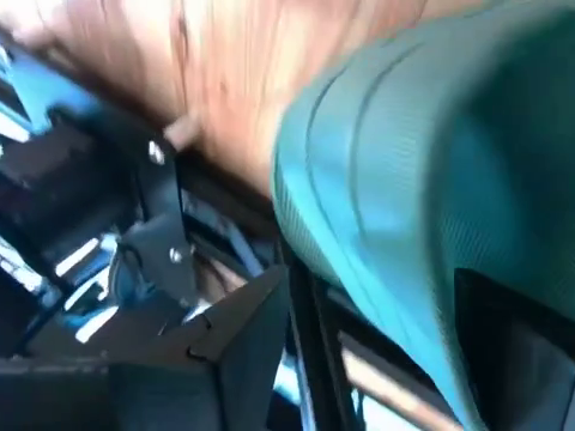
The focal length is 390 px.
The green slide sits 55 mm from the gripper's fingertips.
